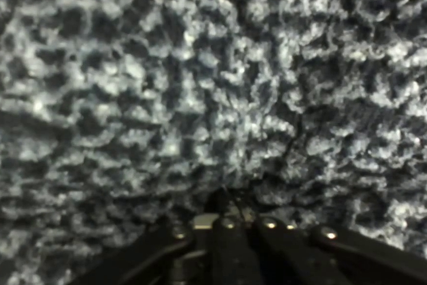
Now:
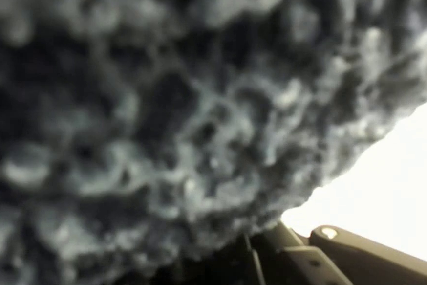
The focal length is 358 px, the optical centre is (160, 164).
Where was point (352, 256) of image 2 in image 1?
on the gripper
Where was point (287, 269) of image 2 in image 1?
on the gripper
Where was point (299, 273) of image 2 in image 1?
on the gripper
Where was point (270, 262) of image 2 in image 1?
on the gripper
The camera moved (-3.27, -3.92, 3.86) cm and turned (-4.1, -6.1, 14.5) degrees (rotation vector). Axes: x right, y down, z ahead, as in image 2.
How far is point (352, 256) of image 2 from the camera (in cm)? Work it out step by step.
Same point in image 1: it moves with the camera, so can't triangulate
Estimated depth ≈ 11.1 cm
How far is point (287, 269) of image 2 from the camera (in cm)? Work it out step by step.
Same point in image 1: it moves with the camera, so can't triangulate
Estimated depth ≈ 10.0 cm
